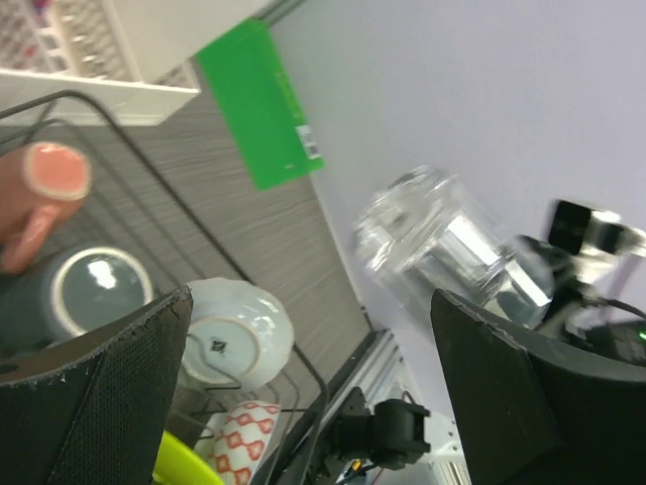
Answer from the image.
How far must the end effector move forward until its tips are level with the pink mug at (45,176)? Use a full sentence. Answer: The forward distance from the fingertips along the tool axis to the pink mug at (45,176) is 13.3 cm.
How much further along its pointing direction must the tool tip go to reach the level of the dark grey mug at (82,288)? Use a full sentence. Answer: In the gripper's forward direction, the gap from the tips to the dark grey mug at (82,288) measures 7.4 cm.
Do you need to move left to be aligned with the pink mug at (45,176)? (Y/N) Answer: Y.
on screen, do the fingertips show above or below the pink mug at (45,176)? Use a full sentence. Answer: The fingertips appear below the pink mug at (45,176) in the shot.
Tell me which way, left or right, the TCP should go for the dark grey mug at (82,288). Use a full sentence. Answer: The dark grey mug at (82,288) lies to the gripper's left.
